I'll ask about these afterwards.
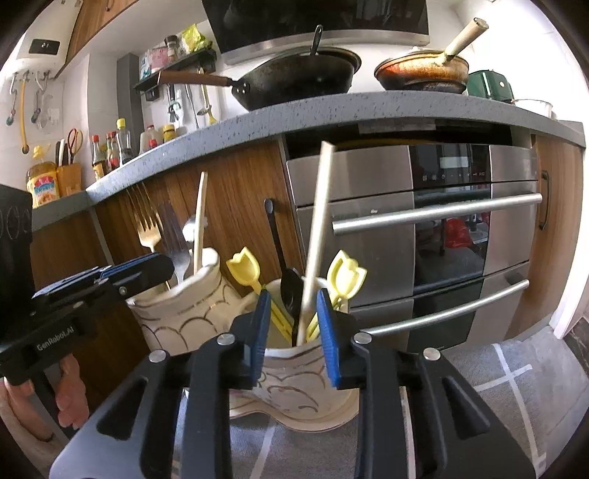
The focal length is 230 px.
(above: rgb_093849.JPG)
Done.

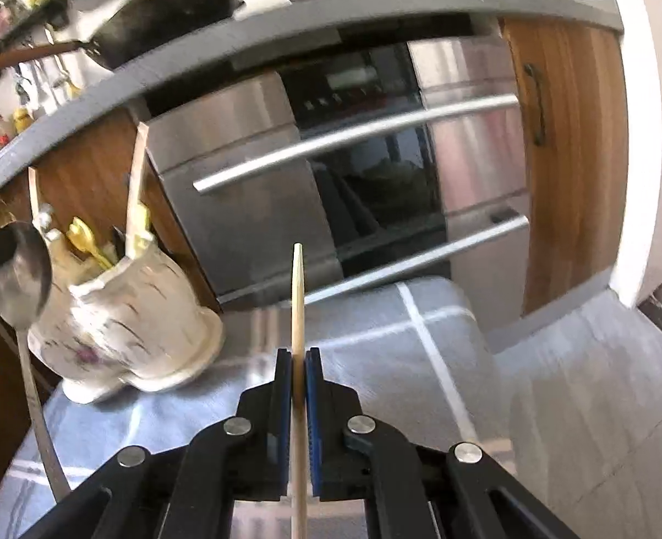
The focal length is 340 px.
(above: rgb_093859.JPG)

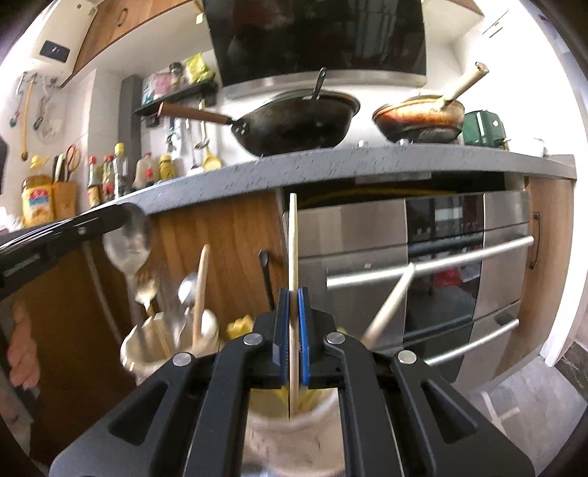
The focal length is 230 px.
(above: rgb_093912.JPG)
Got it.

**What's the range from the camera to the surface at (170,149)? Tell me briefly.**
About 82.2 cm from the camera.

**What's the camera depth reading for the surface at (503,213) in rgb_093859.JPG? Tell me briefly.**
Roughly 56.7 cm.

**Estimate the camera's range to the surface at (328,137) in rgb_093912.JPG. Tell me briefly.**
That's 53.3 cm.

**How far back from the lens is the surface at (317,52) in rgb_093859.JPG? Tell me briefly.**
The surface at (317,52) in rgb_093859.JPG sits about 47.4 cm away.

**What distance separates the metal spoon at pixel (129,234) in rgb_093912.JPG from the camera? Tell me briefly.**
Approximately 13.8 cm.

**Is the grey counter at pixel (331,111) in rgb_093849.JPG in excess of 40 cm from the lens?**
No

